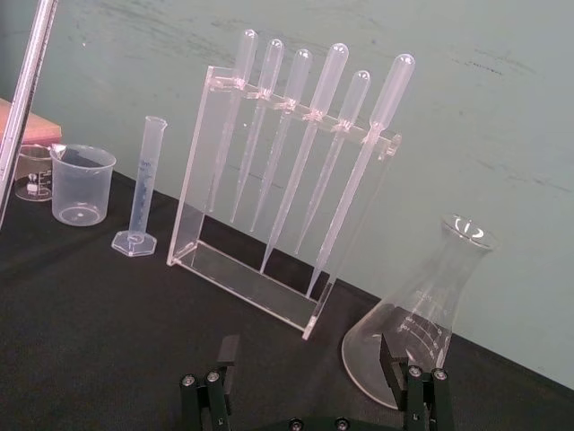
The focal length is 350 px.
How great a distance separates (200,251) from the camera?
0.370m

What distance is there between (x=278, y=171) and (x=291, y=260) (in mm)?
287

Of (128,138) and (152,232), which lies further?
(128,138)

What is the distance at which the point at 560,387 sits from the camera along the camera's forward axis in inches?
14.67

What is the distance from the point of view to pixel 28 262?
29.3 centimetres

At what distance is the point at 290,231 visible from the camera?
663 mm

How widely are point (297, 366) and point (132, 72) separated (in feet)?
2.283

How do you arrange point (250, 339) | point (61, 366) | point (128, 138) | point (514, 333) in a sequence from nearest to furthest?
point (61, 366)
point (250, 339)
point (514, 333)
point (128, 138)

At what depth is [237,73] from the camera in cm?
28.0

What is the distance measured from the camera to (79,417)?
205mm

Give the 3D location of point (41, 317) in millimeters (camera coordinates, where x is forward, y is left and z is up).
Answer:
(254, 181, -70)

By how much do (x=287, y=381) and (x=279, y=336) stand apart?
4.4cm

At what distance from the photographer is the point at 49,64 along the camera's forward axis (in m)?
0.793

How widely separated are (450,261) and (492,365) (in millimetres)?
203

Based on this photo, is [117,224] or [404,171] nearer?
[117,224]

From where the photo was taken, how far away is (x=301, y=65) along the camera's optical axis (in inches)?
10.24

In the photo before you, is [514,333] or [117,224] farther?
[514,333]

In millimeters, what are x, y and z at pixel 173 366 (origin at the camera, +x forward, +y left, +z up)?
(253, 84, -105)

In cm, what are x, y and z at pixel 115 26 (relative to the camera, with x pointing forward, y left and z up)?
(70.3, 35.2, 39.2)

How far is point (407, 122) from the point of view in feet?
1.900

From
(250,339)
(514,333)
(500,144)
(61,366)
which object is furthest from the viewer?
(514,333)

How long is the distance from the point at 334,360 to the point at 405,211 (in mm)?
385

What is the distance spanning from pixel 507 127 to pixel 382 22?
25.0cm
